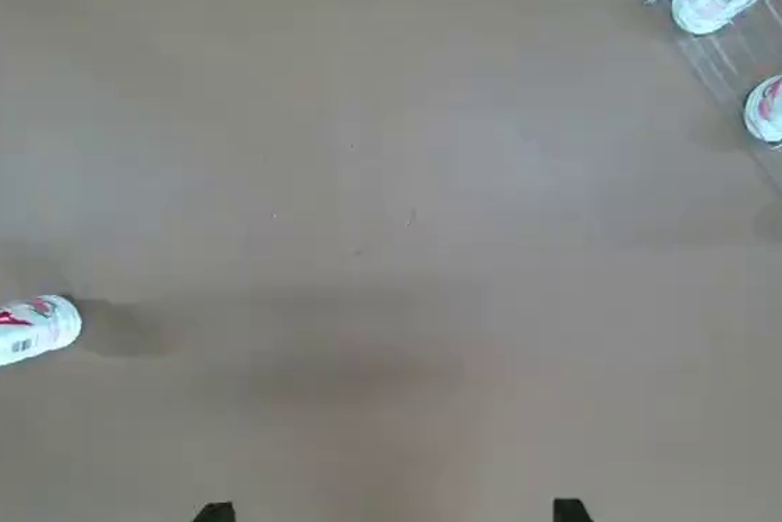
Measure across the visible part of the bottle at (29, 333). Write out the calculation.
Real size ≈ 6.1 cm
Edge pixels: (22, 303), (35, 357)
Size in pixels = √((35 - 22)² + (357 - 303)²) = 56 px
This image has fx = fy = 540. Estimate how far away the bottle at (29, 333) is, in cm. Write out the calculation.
Depth = focal length × real size / size in pixels = 540 × 6.1 / 56 = 58.8 cm
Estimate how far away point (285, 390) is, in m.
0.67
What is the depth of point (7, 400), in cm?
68.8
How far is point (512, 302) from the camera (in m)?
0.63
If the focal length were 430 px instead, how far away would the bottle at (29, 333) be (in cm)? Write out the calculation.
Depth = focal length × real size / size in pixels = 430 × 6.1 / 56 = 46.8 cm
